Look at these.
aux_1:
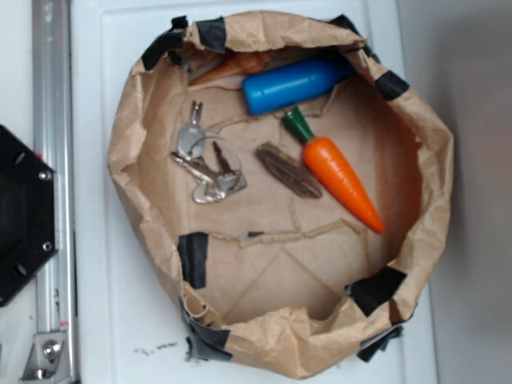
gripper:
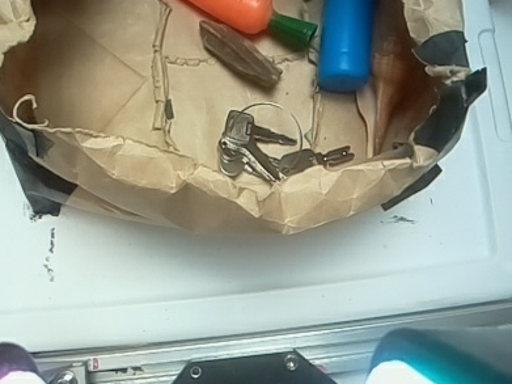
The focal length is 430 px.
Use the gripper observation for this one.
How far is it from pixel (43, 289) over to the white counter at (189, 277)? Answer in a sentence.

My estimate is 105 mm.

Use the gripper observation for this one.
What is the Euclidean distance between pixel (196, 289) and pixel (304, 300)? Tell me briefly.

Roughly 77 mm.

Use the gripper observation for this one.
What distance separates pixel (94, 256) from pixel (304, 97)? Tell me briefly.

Roughly 186 mm in a straight line.

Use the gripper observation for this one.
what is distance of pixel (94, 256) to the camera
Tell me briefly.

Looks like 294 mm.

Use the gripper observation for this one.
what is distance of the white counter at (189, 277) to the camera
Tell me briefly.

Somewhere near 300 mm.

